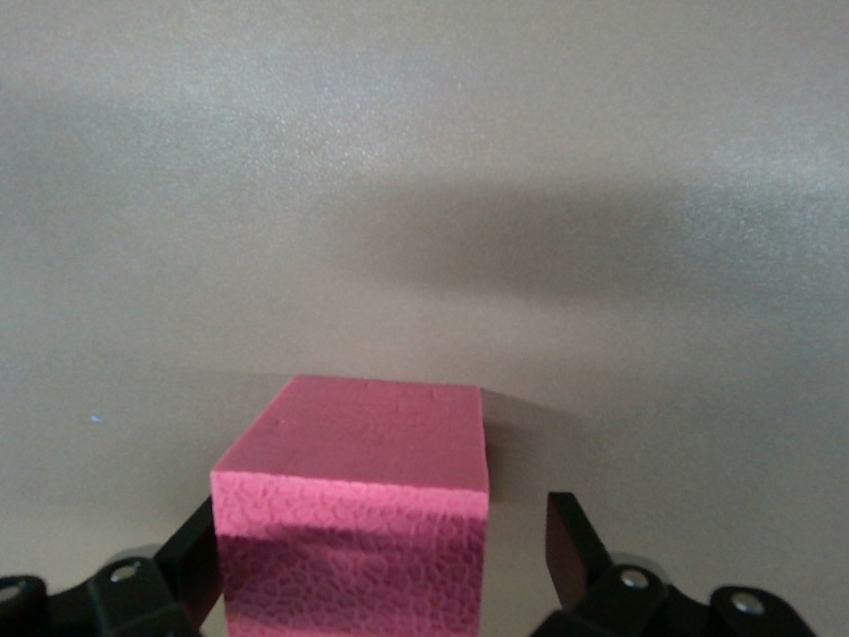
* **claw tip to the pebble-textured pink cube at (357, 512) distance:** 2.3 inches
